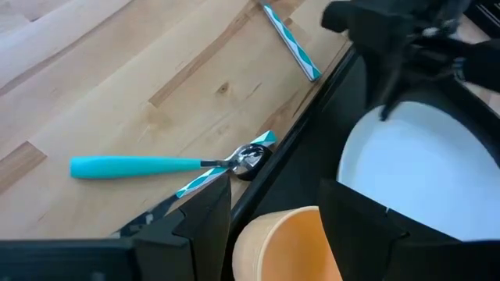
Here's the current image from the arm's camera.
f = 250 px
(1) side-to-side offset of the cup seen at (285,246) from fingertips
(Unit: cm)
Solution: 2.1 cm to the right
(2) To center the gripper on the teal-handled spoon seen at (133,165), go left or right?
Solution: left
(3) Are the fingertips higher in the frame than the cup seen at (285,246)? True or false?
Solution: true
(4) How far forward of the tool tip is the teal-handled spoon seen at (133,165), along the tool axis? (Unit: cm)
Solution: 11.1 cm
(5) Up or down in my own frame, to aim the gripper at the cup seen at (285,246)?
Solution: down
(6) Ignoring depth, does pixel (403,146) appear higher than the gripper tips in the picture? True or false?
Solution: true
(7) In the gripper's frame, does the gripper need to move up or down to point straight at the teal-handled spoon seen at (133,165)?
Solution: down
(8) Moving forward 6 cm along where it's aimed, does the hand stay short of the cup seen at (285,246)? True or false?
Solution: true
